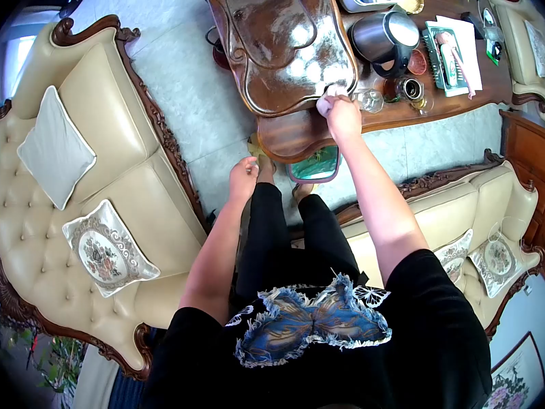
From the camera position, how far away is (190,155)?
1122 millimetres

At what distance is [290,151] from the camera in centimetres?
61.4

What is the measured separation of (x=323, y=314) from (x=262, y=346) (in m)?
0.084

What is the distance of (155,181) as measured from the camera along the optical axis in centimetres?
71.1

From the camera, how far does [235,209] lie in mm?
443

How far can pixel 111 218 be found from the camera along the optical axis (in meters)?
0.675

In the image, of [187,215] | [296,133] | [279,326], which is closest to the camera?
[279,326]

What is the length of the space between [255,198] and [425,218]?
0.838 m

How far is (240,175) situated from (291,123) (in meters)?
0.224

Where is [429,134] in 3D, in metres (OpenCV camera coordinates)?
(1.032, -0.467, 1.040)

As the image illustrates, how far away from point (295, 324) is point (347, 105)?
0.414 m

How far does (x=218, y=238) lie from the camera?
40.4 cm

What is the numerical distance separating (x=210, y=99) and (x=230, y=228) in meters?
0.832

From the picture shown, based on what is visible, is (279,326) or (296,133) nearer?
(279,326)

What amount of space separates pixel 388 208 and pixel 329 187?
3.194 ft

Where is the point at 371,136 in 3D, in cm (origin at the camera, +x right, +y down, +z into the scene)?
(57.9, -40.4, 109.1)

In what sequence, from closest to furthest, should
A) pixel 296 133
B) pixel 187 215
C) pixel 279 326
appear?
pixel 279 326
pixel 296 133
pixel 187 215

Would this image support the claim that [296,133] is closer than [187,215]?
Yes

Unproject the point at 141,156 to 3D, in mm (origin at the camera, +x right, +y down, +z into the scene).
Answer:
(-504, -182, 671)

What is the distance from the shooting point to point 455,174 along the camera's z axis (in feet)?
3.177

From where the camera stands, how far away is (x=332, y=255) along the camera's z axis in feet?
2.068

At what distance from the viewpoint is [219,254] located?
387mm
